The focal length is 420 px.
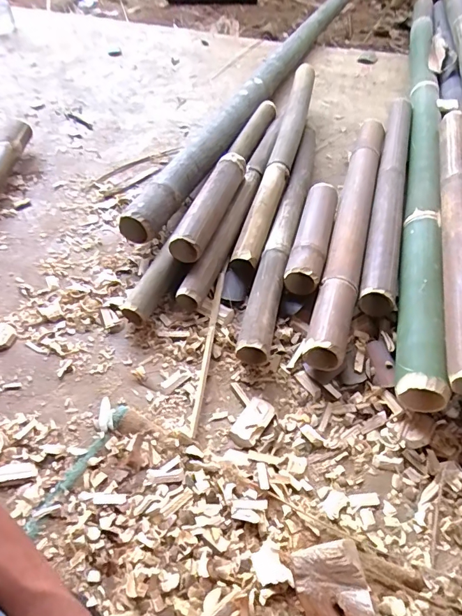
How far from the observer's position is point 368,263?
0.673 metres

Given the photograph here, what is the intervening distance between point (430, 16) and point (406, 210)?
0.987 meters

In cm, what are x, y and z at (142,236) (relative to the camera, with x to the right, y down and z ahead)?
(-15.3, -12.3, 72.8)

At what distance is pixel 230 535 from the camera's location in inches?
19.00

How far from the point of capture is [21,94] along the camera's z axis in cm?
111.5

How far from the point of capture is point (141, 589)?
1.474 ft

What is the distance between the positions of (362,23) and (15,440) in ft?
6.944

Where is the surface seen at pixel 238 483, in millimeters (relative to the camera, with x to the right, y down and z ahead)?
(9, 215, 517)

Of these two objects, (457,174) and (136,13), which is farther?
(136,13)

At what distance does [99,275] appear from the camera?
0.725 m

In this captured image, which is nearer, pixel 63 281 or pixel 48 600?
pixel 48 600

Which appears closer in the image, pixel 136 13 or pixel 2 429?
pixel 2 429

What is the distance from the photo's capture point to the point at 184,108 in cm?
108.2

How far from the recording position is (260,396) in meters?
0.600

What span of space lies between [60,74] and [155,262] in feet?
2.605

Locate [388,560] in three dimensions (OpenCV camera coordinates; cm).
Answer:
(17.6, 28.2, 47.0)

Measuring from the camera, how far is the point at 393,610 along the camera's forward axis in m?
0.438

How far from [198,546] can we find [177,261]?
424 mm

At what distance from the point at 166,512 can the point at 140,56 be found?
4.062ft

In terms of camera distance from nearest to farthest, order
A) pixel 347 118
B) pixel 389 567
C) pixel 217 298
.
pixel 389 567, pixel 217 298, pixel 347 118

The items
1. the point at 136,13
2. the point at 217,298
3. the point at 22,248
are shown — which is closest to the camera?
the point at 217,298

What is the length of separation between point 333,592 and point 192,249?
19.15 inches

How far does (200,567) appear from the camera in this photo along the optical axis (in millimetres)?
459
